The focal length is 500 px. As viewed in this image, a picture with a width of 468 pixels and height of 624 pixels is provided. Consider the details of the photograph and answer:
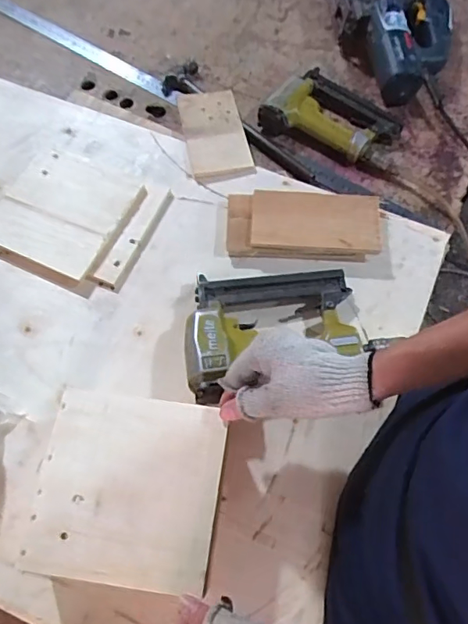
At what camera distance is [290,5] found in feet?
3.03

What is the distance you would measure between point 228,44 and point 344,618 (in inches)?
34.37

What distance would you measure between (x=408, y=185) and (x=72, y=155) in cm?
50.0

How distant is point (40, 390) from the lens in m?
0.60

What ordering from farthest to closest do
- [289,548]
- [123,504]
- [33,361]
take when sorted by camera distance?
1. [33,361]
2. [289,548]
3. [123,504]

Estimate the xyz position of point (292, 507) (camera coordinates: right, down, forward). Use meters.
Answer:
(0.065, 0.218, 0.543)

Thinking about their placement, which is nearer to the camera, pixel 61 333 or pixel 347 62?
pixel 61 333

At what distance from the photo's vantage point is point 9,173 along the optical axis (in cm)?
73.3

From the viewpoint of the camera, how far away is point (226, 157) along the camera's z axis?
29.02 inches

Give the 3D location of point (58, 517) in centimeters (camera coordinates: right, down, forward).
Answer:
(-16.2, 19.0, 45.0)

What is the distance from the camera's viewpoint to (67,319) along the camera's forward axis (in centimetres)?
64.0

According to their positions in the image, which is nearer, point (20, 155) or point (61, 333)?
point (61, 333)

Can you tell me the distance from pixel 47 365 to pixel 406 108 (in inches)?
26.14

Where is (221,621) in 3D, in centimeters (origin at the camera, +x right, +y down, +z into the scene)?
(-1.0, 24.6, 38.3)

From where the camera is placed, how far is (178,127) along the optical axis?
797mm

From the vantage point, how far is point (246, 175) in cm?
72.9

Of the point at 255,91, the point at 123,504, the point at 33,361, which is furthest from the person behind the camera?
the point at 255,91

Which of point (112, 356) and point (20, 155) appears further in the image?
point (20, 155)

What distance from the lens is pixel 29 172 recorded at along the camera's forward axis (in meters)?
0.72

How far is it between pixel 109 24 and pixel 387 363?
80.2 centimetres

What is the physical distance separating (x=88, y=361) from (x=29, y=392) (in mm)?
78

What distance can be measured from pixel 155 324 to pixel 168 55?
0.52m

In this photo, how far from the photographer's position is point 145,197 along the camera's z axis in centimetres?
71.0
